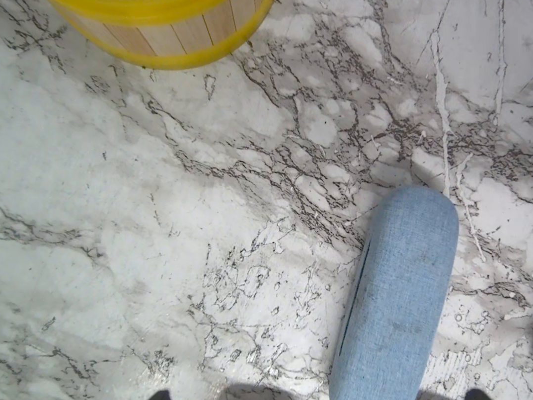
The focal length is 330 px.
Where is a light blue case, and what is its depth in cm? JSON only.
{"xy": [400, 284], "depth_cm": 20.8}
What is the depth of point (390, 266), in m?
0.207
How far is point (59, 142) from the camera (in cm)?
21.8
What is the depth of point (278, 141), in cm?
23.5
